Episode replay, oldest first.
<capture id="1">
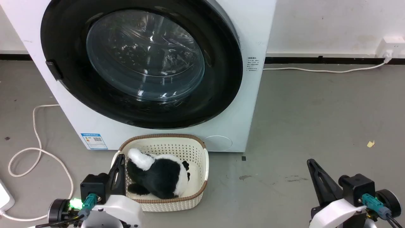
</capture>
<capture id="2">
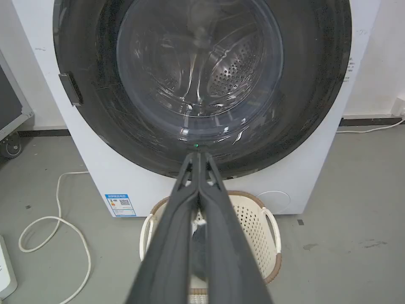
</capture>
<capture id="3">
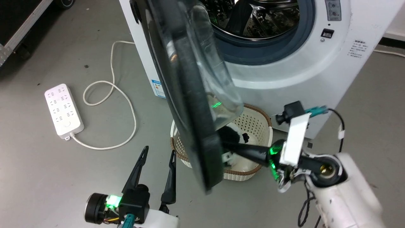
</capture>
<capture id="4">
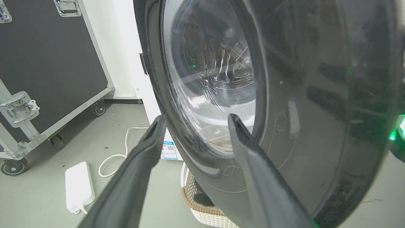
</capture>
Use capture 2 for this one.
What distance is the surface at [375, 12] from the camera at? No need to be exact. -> Approximately 31 cm
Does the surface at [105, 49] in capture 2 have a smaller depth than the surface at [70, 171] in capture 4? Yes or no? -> Yes
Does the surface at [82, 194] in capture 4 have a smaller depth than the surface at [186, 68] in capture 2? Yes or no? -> No
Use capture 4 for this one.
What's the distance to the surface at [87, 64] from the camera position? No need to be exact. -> Approximately 100 cm
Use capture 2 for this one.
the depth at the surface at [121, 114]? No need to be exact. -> Approximately 42 cm
